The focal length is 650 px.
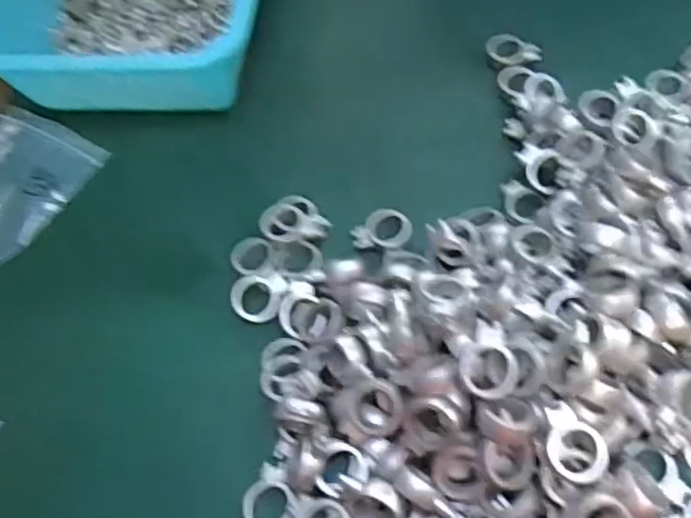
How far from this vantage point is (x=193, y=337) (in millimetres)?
392

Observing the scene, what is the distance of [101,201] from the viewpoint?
1.446ft

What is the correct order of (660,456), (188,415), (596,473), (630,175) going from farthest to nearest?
1. (188,415)
2. (630,175)
3. (660,456)
4. (596,473)

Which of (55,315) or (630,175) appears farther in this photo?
(55,315)

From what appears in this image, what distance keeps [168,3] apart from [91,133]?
11.5 centimetres

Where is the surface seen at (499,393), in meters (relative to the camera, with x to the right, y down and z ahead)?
(0.070, 0.061, 0.285)

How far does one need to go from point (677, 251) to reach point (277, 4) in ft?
1.079

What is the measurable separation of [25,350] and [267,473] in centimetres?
17.4

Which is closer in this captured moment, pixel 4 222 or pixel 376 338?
pixel 376 338

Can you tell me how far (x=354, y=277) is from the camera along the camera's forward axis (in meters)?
0.367

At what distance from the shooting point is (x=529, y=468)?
289mm

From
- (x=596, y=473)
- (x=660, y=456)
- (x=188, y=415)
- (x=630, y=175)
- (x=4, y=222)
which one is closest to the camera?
(x=596, y=473)

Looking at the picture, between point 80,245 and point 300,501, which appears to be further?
point 80,245

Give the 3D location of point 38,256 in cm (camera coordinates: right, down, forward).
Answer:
(-19.2, -0.1, 42.6)

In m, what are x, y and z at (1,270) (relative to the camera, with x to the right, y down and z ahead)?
(-0.212, 0.008, 0.422)

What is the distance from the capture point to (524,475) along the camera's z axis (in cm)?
28.8

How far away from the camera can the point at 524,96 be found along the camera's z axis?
0.417 meters

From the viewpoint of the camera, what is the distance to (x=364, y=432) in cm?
30.8

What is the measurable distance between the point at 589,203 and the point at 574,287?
0.051 metres

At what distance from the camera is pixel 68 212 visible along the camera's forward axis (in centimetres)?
43.5

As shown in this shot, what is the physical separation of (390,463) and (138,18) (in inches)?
14.63

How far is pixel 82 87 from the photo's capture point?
1.409 ft

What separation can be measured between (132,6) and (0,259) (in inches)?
8.17
